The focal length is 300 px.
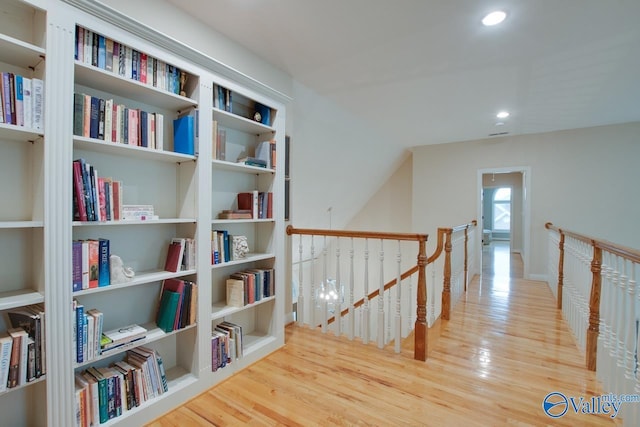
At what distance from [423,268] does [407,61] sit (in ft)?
6.14

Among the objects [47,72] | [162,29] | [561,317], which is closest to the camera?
[47,72]

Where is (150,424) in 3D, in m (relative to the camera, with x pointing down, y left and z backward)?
(1.20, 0.96, -1.70)

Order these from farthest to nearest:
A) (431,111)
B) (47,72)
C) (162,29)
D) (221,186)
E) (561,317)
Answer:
(431,111), (561,317), (221,186), (162,29), (47,72)

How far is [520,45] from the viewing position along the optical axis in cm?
244

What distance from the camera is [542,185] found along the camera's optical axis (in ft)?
16.9

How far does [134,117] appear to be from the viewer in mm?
1683

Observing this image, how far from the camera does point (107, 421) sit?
61.3 inches

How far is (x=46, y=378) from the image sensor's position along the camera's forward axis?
1319 millimetres

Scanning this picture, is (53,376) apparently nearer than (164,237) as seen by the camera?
Yes

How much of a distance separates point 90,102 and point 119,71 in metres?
0.26

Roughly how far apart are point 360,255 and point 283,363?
476 centimetres

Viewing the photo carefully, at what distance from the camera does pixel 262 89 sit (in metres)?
2.40

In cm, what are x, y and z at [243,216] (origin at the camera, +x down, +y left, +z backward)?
(2, 60, -235)

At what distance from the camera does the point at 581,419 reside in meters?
1.75

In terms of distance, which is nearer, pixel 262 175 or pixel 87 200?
pixel 87 200

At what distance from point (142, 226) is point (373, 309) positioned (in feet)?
14.8

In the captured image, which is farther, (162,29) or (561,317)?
(561,317)

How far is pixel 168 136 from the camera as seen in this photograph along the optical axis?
2.04 meters

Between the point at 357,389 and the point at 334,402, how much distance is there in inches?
8.3

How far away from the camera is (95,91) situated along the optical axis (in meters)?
1.69

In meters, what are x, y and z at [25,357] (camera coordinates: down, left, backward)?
(0.61, 1.26, -1.27)

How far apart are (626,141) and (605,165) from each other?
425 millimetres
